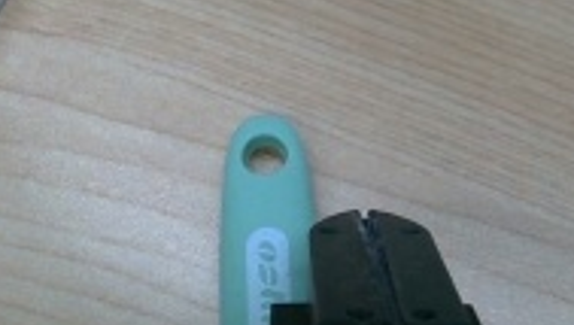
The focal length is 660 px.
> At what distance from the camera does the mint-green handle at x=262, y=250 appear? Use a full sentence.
The mint-green handle at x=262, y=250 sits 11.1 centimeters from the camera.
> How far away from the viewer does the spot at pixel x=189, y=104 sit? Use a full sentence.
The scene depth at the spot at pixel x=189, y=104 is 13.1 centimeters.
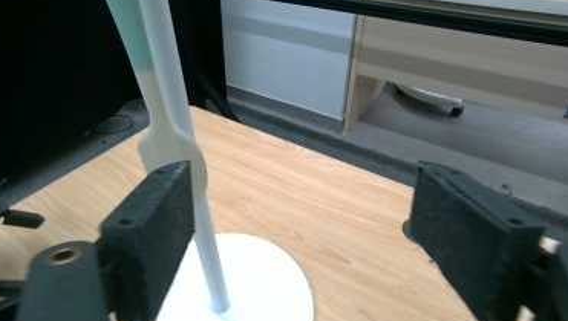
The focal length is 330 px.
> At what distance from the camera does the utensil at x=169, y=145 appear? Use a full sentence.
The utensil at x=169, y=145 sits 20.0 centimeters from the camera.
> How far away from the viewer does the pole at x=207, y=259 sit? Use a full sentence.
The scene depth at the pole at x=207, y=259 is 31.0 centimeters.
